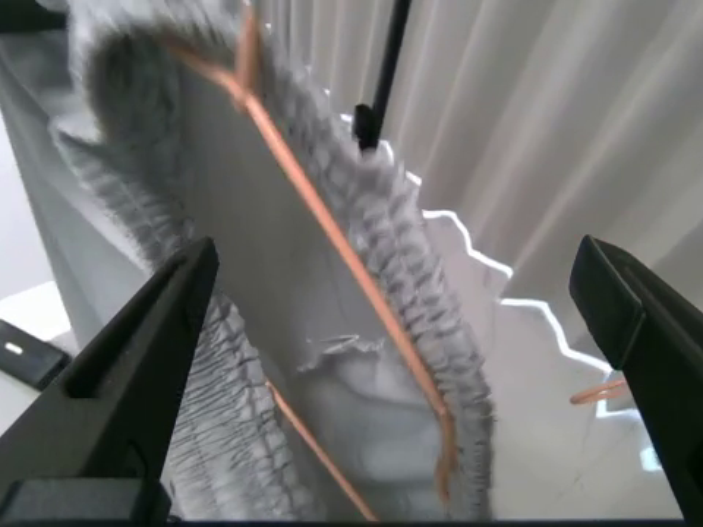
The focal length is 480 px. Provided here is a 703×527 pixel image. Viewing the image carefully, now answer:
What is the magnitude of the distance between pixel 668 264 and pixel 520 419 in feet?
1.720

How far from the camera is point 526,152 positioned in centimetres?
122.6

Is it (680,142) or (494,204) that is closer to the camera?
(680,142)

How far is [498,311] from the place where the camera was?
4.668 ft

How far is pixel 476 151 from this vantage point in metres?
1.365

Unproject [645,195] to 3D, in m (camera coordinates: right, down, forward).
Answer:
(0.647, -0.150, 1.019)

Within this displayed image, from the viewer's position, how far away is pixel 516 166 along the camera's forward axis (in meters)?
1.273

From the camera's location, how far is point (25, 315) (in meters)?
1.202

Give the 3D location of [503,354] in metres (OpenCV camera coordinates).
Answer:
(0.433, 0.261, 1.340)

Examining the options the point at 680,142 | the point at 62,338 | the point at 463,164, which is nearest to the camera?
the point at 680,142

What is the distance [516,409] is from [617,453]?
27.8cm

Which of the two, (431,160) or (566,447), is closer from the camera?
(566,447)

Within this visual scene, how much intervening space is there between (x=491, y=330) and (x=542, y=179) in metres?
0.453

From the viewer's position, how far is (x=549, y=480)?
1.139 m

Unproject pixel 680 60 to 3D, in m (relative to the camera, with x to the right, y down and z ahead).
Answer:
(0.605, -0.373, 0.845)

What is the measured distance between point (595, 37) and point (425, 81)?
549 mm

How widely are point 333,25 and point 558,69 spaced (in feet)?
2.862

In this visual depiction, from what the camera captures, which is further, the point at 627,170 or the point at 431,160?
the point at 431,160

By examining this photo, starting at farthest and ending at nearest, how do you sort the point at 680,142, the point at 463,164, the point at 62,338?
the point at 463,164
the point at 62,338
the point at 680,142

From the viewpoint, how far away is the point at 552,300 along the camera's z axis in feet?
4.519

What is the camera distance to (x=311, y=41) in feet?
5.821

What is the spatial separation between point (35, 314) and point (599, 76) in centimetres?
145.0

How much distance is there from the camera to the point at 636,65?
0.915 metres
